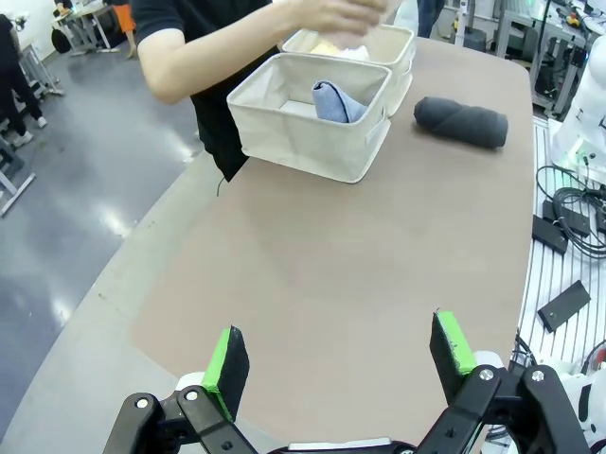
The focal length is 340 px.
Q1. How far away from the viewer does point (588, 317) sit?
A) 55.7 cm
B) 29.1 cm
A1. A

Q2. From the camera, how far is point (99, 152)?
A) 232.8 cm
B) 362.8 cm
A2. A

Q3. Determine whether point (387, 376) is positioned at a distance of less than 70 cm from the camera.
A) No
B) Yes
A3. B

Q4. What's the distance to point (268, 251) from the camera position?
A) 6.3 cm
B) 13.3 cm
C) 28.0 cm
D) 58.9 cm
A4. D

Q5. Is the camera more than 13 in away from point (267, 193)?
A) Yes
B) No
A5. A

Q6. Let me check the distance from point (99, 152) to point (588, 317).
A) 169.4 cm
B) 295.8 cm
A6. B

